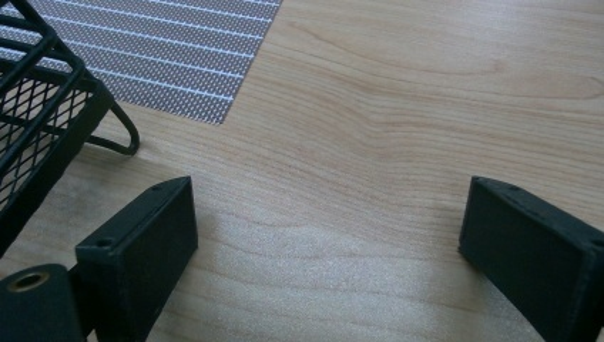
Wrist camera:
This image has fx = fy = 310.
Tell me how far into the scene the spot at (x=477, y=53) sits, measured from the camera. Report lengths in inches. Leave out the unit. 5.5
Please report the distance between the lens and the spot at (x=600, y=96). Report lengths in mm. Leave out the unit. 128
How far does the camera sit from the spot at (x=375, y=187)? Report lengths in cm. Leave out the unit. 10.9
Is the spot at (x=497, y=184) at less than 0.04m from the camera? no
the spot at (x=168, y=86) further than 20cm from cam no
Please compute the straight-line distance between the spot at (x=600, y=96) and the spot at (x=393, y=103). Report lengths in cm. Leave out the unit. 8.7
